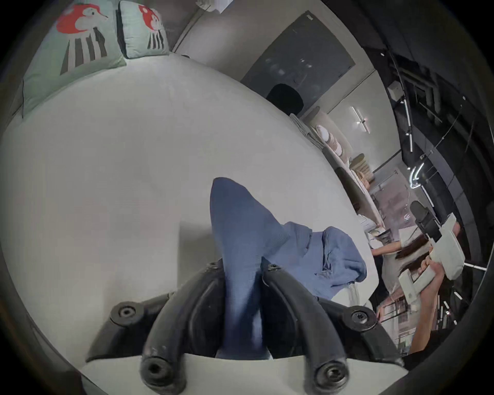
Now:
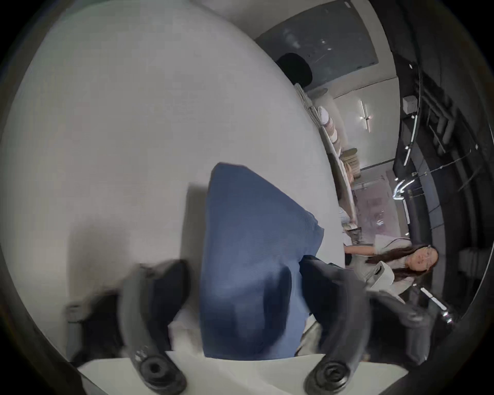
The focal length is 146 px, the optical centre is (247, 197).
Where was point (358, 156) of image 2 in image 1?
[366, 161]
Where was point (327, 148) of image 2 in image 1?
[334, 163]
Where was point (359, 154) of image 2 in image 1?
[367, 158]
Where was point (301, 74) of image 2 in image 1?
[292, 103]
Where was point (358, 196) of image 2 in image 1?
[379, 199]
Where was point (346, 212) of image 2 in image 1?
[371, 219]
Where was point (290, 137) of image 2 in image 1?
[298, 174]
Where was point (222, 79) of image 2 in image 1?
[243, 149]
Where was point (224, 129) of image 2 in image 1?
[257, 188]
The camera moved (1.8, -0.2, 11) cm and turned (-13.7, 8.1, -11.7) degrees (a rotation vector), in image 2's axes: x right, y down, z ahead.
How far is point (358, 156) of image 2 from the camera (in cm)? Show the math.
Same point in image 1: (366, 161)
Lens distortion: too large to triangulate
Depth: about 383.7 cm
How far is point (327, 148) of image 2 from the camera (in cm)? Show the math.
Same point in image 1: (334, 163)
Lens distortion: too large to triangulate
Depth: about 186.2 cm
